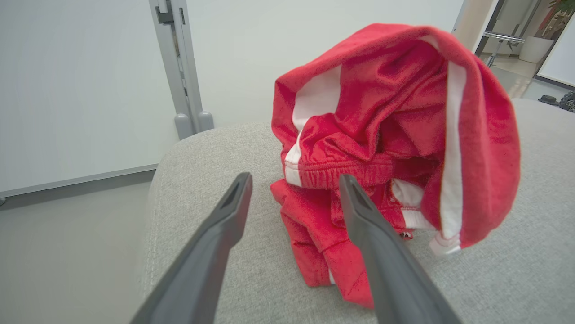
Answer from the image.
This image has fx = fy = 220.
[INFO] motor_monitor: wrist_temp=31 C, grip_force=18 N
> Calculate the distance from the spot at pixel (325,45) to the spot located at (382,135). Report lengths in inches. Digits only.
26
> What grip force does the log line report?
The log line reports a grip force of 18 N.
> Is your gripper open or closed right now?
My gripper is open.
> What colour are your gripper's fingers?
My gripper's fingers are dark grey.
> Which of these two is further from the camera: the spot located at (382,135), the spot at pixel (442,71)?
spot located at (382,135)
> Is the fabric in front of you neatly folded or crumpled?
The fabric is crumpled.
